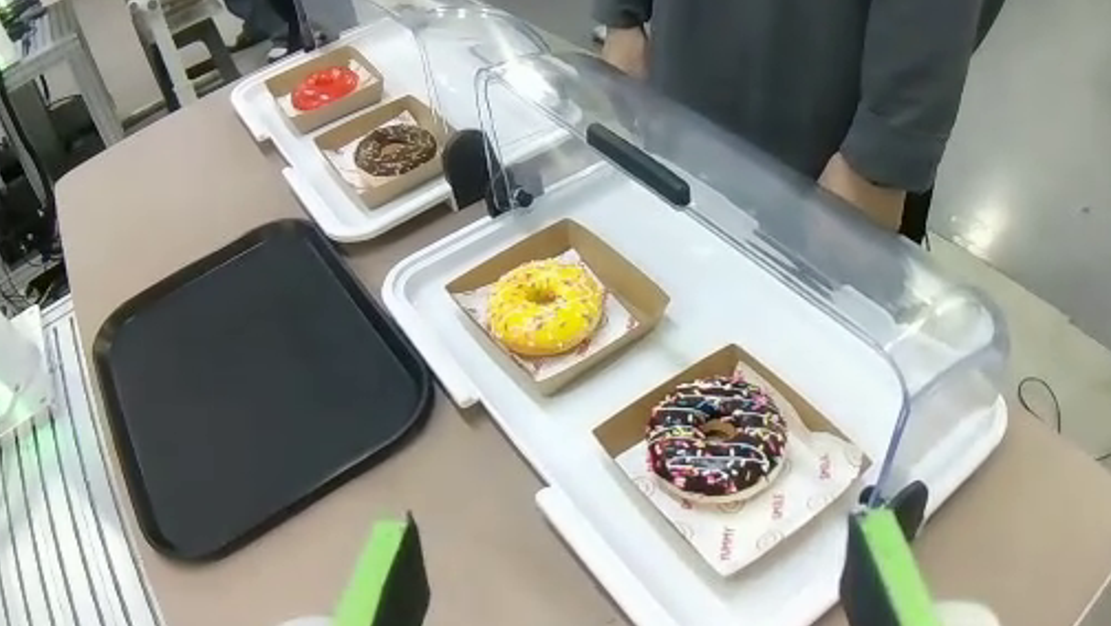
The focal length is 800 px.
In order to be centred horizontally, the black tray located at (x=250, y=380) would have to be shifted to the right.
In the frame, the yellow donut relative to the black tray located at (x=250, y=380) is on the right.
